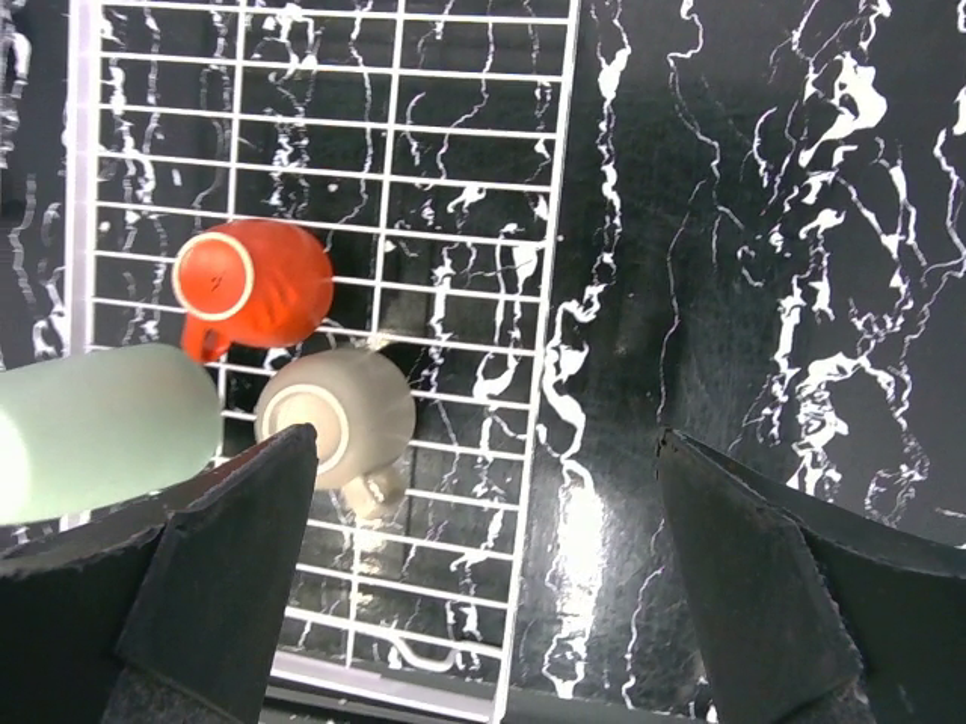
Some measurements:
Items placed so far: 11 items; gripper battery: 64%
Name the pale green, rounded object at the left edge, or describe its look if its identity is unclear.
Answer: It is a smooth, pale green, rounded object, possibly a cup or container, cut off by the left edge of the photo.
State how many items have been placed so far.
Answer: 11 items have been placed so far.
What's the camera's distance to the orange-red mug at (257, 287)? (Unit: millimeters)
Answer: about 255 millimetres
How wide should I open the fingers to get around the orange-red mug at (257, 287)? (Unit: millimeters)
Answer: about 71 millimetres
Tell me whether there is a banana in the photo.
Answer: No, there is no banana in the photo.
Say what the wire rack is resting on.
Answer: The wire rack is on a black surface with white marble-like veins.
